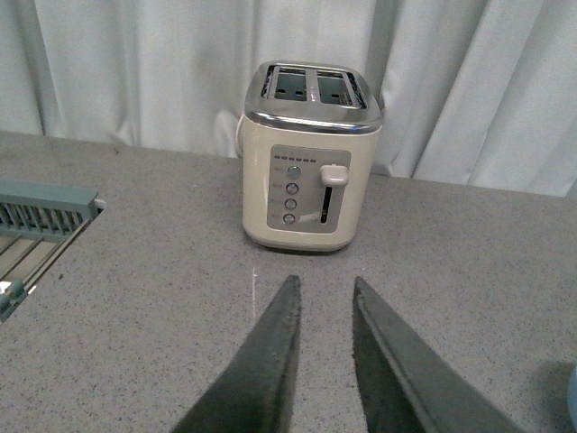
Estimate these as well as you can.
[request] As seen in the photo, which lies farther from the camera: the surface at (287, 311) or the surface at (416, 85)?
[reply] the surface at (416, 85)
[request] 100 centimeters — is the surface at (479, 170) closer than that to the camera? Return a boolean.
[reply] true
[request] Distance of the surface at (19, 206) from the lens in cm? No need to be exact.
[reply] 53 centimeters
